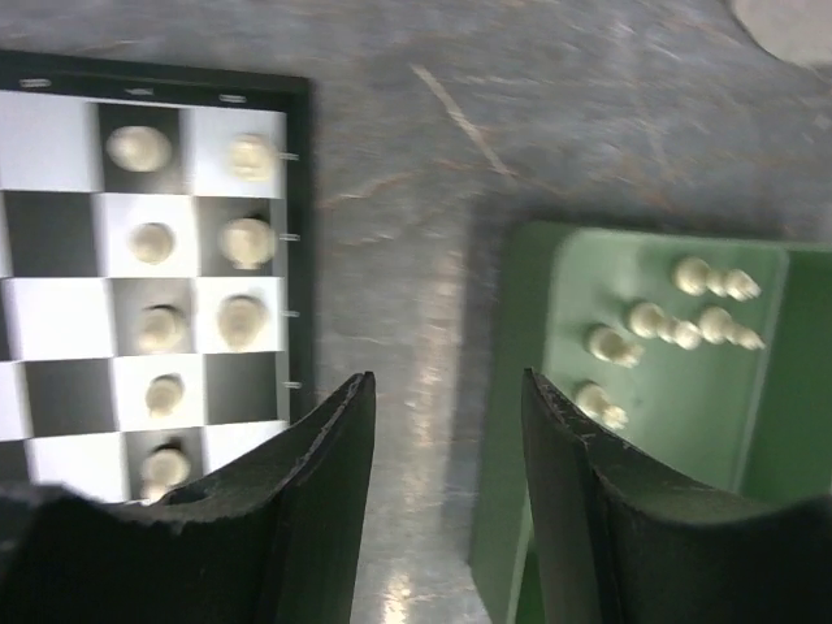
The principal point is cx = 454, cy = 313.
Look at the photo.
Input: What translation, in millimetres, carries the fingertip point onto the small pawn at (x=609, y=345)? Express it along the camera axes: x right, y down, z forward.
Output: [81, -2, 138]
